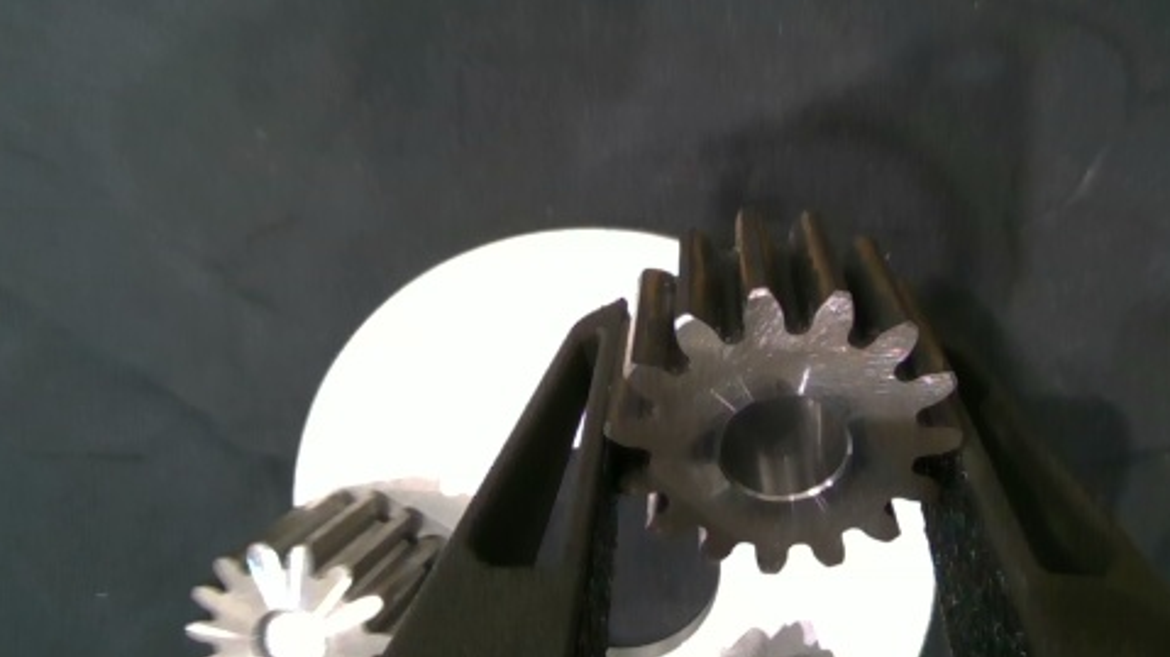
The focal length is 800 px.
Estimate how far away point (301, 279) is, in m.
0.166
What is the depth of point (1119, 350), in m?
0.151
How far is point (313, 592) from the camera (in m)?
0.138
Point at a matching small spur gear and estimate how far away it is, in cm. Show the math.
Location: (775, 413)
Edges: (698, 235), (842, 532)
Span in pixels = √((842 − 698)² + (532 − 235)²) = 330 px
Real span ≈ 4.3 cm
Distance from the camera = focal length × real span / span in pixels = 800 × 4.3 / 330 = 10.4 cm
